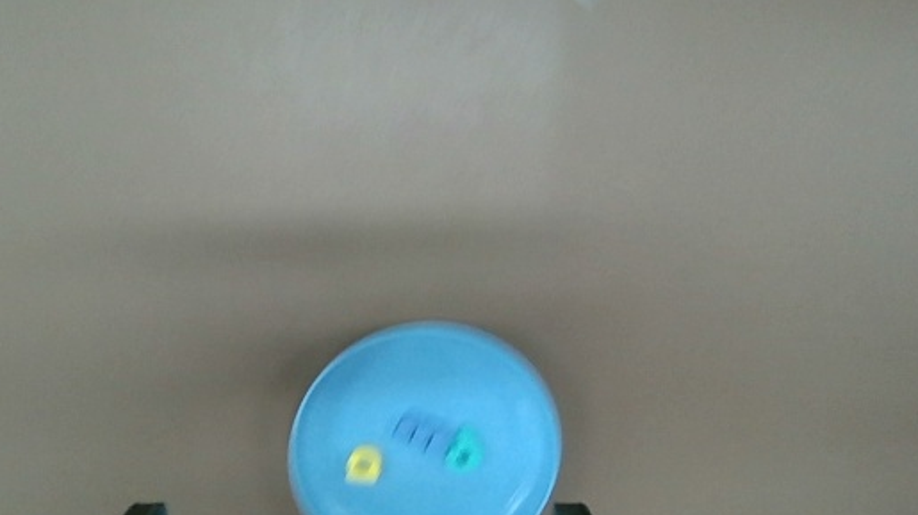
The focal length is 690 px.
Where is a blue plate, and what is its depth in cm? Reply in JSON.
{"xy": [425, 444], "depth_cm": 52.3}
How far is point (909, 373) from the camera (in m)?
0.53
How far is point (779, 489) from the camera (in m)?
0.55
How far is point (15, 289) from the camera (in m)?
0.50
